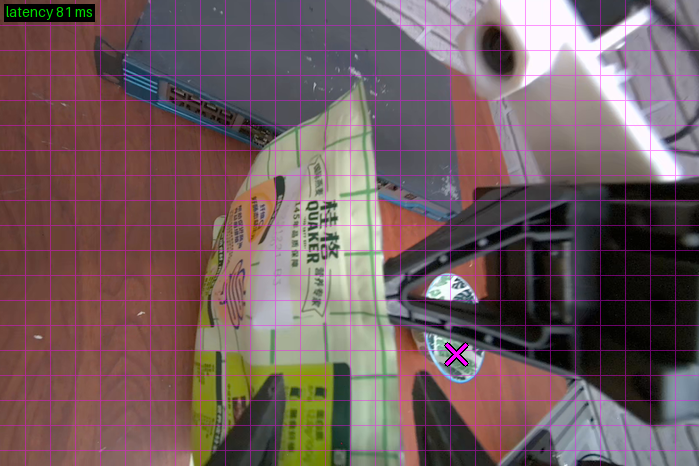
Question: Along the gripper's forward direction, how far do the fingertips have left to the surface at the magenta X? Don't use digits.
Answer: one hundred ninety-eight millimetres

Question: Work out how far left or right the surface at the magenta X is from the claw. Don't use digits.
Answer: right one hundred thirty-nine millimetres

